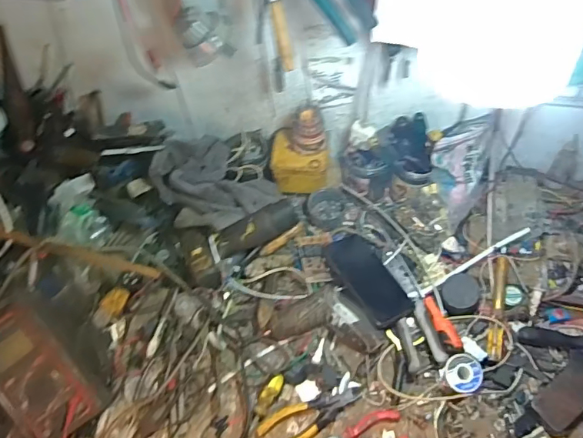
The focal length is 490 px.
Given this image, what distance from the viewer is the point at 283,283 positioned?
823mm

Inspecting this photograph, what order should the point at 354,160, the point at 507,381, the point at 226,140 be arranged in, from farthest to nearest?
the point at 226,140 > the point at 354,160 > the point at 507,381

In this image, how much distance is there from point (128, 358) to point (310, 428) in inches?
11.98

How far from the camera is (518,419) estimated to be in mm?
679

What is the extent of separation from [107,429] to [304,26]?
2.109ft

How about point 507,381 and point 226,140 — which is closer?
point 507,381

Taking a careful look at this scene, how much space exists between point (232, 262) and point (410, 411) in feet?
1.166

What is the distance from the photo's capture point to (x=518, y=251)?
0.793m

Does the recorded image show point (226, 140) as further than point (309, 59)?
Yes

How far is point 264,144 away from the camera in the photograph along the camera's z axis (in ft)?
2.947

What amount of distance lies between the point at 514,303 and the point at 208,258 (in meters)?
0.492

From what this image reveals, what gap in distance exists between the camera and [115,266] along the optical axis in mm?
797

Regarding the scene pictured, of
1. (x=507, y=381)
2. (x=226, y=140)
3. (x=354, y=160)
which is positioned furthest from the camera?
(x=226, y=140)

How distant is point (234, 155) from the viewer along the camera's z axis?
2.871 ft

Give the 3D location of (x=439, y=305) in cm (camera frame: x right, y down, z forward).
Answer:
(24.0, 14.1, 76.2)

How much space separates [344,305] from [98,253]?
39.0 centimetres

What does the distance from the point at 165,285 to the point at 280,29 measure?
0.462 m

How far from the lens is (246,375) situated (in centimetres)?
73.1

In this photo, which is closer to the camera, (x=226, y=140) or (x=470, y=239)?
(x=470, y=239)

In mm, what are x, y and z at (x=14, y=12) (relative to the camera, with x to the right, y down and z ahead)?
(-410, -307, 770)

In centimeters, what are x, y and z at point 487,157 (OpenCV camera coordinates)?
(32.5, -10.0, 78.0)

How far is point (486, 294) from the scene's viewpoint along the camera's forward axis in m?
0.762

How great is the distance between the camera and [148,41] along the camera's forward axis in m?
0.668
